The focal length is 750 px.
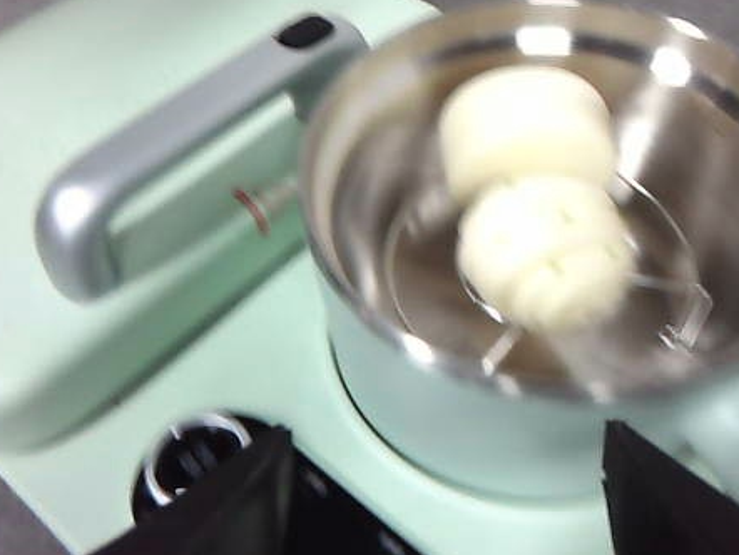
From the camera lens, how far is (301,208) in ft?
0.683

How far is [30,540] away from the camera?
0.996 feet

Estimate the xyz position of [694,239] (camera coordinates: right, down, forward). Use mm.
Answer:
(112, -13, 250)

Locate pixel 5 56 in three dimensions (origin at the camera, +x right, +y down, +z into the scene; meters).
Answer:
(-0.152, -0.093, 0.334)

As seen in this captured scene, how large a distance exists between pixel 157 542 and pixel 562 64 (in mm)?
225

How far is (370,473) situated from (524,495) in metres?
0.052

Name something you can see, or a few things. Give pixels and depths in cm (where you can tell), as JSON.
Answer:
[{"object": "small steamer", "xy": [565, 355]}, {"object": "smooth bun", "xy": [527, 124], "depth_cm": 24.5}, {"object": "ridged bun", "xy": [549, 248], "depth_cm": 21.8}]

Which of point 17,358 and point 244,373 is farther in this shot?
point 244,373

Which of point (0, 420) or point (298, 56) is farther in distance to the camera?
point (298, 56)

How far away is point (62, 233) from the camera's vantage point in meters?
0.241

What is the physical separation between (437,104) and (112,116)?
0.132 metres

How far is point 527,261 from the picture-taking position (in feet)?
0.717

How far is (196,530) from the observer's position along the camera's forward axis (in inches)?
3.54

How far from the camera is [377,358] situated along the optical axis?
206mm

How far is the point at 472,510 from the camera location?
9.63 inches

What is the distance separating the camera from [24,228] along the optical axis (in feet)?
0.912

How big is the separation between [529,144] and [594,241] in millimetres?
44

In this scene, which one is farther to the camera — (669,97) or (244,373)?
(244,373)
